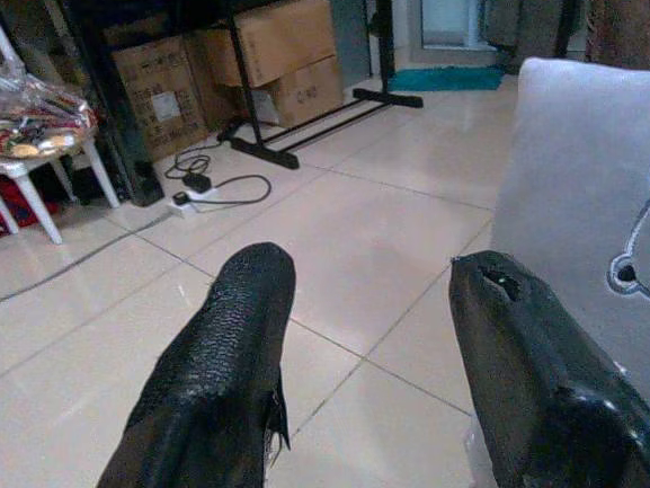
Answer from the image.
Of the surface at (282, 187) and the surface at (623, 106), the camera is farther from the surface at (282, 187).
Looking through the camera, the surface at (259, 187) is about 141 centimeters away.
The segment joining the surface at (119, 183) and the surface at (282, 187) has a length of 50 centimeters.
Of the surface at (522, 165) and the surface at (73, 108), the one farther from the camera is the surface at (73, 108).
Seen from the camera, the surface at (122, 194) lies at a depth of 144 centimeters.
